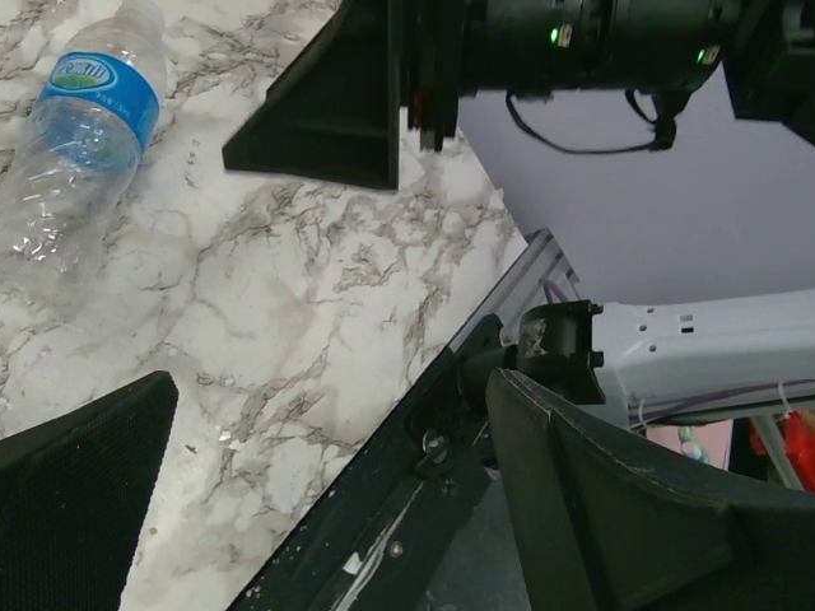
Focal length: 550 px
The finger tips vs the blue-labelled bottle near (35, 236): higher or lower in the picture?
lower

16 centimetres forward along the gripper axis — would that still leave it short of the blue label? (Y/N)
Y

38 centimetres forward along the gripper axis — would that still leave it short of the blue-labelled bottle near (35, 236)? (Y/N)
N

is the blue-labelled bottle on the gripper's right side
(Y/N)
N

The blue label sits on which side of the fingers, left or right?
left

